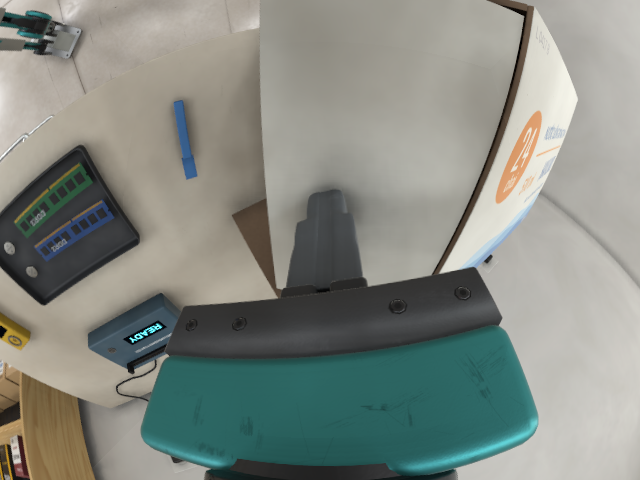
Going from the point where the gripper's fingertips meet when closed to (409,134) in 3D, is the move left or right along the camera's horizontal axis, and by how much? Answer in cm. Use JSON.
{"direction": "right", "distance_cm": 3.8}

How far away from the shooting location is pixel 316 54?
0.096 m

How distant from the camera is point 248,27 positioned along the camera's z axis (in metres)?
0.715

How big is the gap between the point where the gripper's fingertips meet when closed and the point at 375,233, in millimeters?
33

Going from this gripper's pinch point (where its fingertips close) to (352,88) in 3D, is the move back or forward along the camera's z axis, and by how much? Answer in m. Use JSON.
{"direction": "back", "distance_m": 0.049}

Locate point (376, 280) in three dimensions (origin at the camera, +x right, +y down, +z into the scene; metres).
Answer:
(0.043, 0.031, 0.186)

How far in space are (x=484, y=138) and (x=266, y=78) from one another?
11.3 centimetres

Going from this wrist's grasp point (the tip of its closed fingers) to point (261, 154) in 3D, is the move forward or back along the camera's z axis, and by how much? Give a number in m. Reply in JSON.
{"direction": "forward", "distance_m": 0.163}

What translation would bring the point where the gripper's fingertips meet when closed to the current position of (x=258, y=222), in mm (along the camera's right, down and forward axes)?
(-86, -5, 170)

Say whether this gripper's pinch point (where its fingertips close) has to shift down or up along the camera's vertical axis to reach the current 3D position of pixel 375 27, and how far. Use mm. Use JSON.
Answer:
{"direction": "up", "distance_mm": 75}

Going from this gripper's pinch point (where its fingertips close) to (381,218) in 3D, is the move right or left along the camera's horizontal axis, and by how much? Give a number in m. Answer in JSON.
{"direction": "right", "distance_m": 0.031}

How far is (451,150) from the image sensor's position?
0.354ft

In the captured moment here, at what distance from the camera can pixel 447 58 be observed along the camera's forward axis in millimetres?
80

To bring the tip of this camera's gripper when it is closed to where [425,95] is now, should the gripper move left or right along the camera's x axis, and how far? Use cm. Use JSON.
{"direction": "right", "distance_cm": 4.2}

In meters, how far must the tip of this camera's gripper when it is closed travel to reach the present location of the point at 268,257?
0.150

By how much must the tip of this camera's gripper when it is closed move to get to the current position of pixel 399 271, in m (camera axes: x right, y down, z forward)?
(0.051, 0.040, 0.020)

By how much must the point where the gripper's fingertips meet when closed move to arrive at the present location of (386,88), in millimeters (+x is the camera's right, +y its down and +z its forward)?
(25, -52, -54)

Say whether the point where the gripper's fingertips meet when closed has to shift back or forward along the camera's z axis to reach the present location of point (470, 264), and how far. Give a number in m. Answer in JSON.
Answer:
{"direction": "forward", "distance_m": 0.071}

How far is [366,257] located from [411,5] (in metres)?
0.153

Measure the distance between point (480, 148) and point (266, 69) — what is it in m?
0.114
